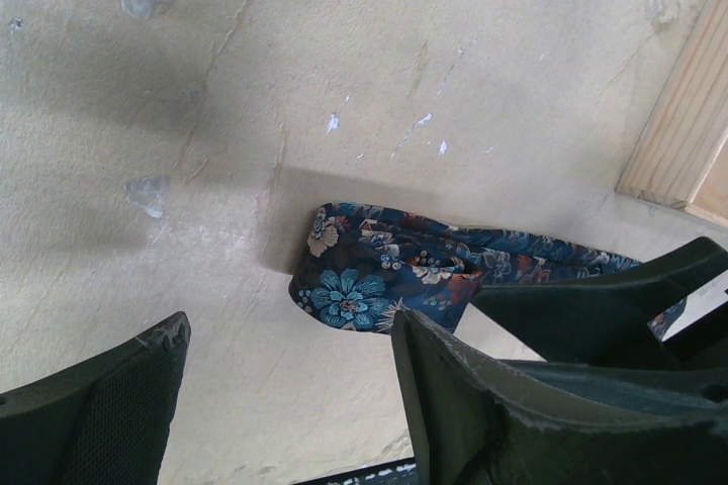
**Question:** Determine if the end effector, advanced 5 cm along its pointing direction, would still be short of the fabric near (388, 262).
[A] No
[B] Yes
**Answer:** [A] No

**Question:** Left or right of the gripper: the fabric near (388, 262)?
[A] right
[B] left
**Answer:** [A] right

